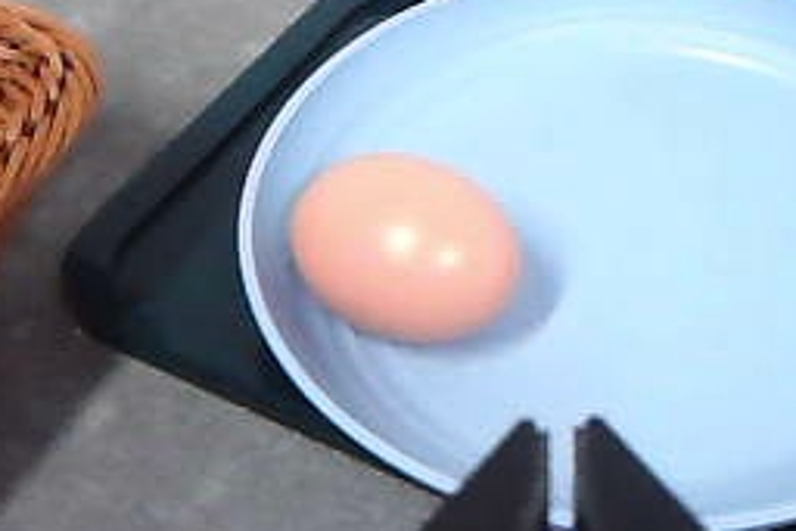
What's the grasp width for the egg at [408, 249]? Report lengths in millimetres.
53 mm wide.
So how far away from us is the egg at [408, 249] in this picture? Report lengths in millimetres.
318 mm from the camera.
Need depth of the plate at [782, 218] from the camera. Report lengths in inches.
Maybe 14.7 in.
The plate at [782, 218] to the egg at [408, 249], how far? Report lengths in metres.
0.109 m or so.
